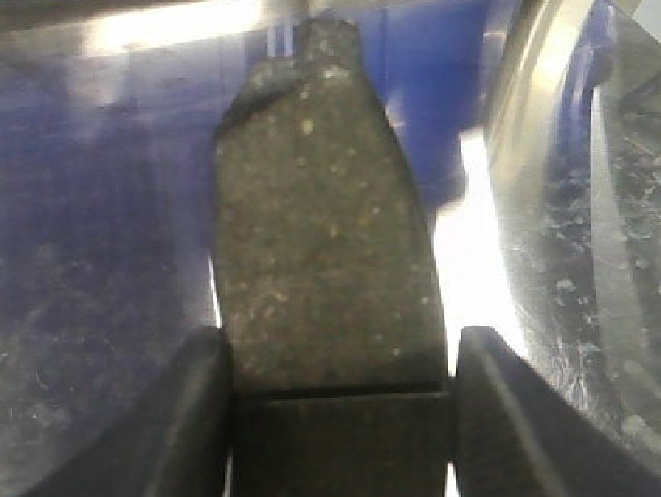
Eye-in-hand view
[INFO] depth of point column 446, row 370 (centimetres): 11.2
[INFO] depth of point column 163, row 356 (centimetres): 37.1
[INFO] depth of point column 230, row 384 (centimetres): 10.8
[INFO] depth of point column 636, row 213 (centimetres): 52.3
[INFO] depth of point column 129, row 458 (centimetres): 8.3
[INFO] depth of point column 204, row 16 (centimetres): 60.4
